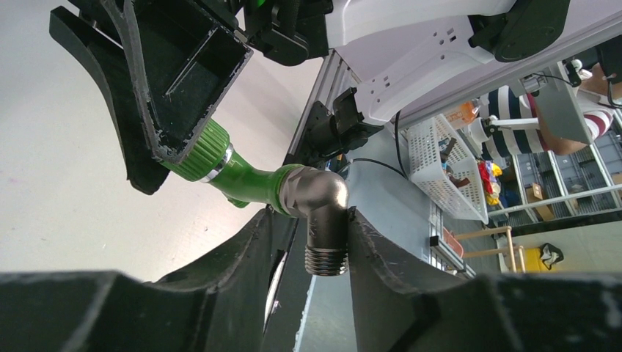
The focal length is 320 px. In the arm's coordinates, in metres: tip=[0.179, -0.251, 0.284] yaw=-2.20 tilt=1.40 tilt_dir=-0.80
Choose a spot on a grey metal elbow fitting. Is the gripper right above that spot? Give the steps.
Grey metal elbow fitting: at (314, 188)
Going straight down, the gripper lands at: (309, 214)
Offset right in the picture ~ -0.010 m
Offset up in the picture ~ 0.007 m
Picture right, in the arm's axes = (cos(yaw), sin(yaw)) = (cos(-2.20), sin(-2.20)) = (-0.589, -0.808)
Picture up, in the arm's axes = (-sin(yaw), cos(yaw)) = (0.808, -0.589)
Move = offset right * picture right + offset up * picture up = -0.010 * (-0.589, -0.808) + 0.007 * (0.808, -0.589) = (0.012, 0.004) m
New position = tip + move = (0.179, -0.251) + (0.012, 0.004) = (0.191, -0.247) m
Distance to move = sqrt(0.012**2 + 0.004**2) = 0.013 m
Lined up (within 0.02 m)? 0.013 < 0.02, so yes
